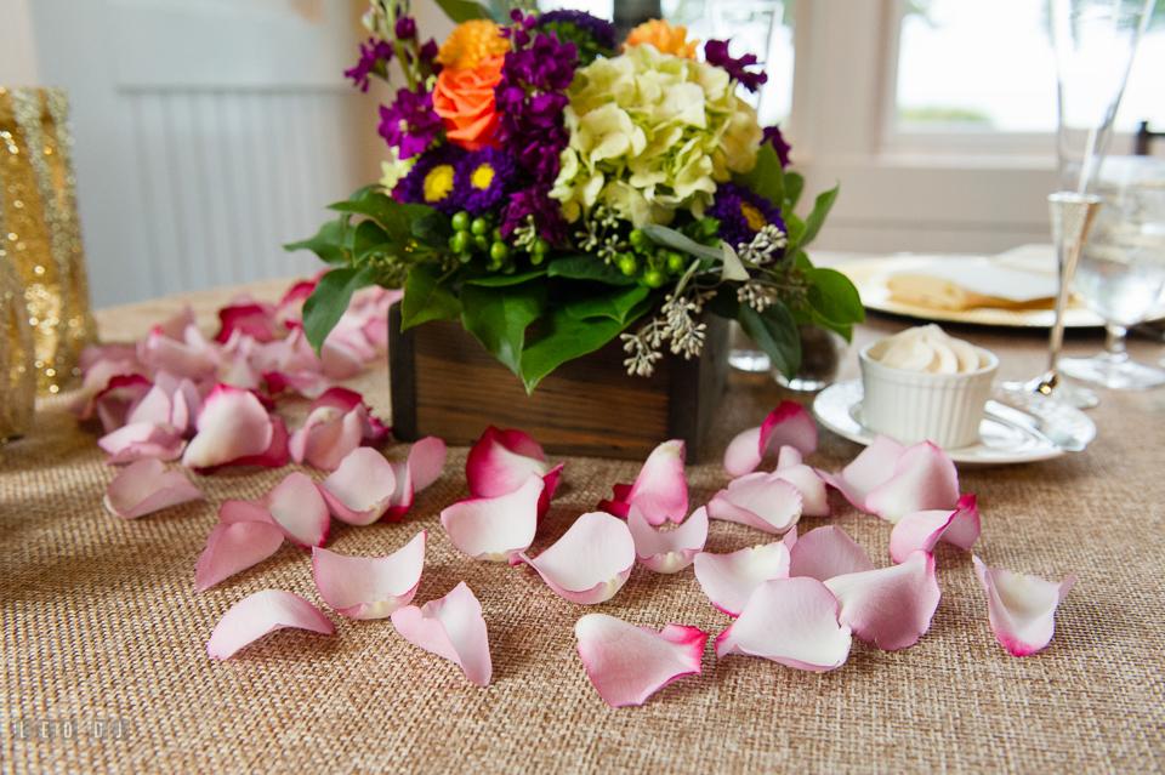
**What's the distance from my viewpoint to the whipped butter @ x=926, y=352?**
0.59 m

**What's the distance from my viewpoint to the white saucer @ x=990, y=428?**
0.61 m

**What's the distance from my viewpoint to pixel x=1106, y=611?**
0.45 m

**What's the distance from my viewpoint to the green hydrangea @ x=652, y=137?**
0.56 m

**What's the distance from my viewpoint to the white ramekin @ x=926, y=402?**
0.57 m

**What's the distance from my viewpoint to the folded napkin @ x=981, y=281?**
0.87 m

